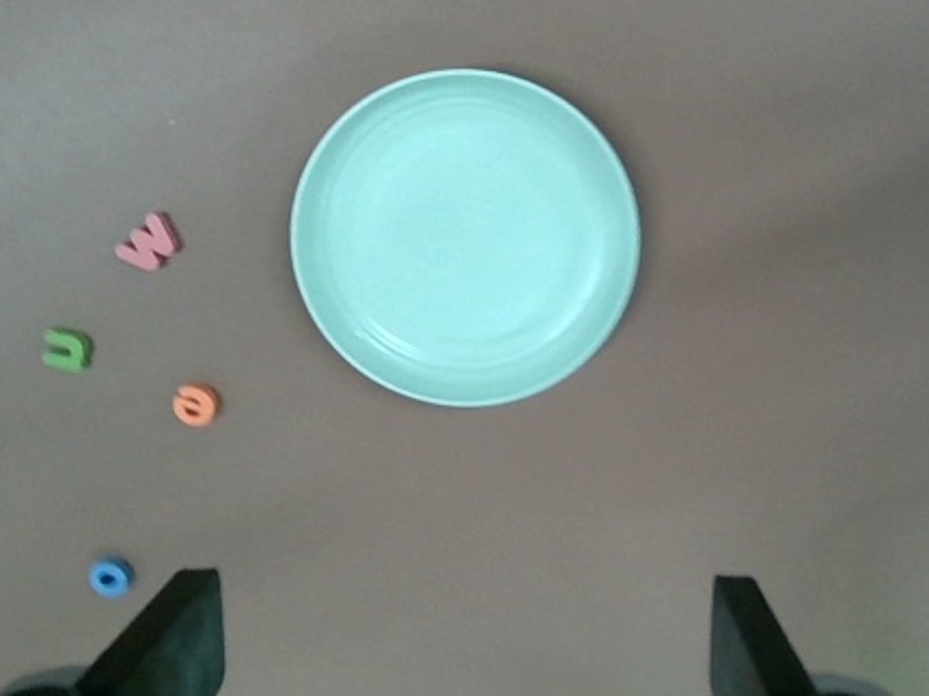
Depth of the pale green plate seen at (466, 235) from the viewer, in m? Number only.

0.499

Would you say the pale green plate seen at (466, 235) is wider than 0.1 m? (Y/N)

Y

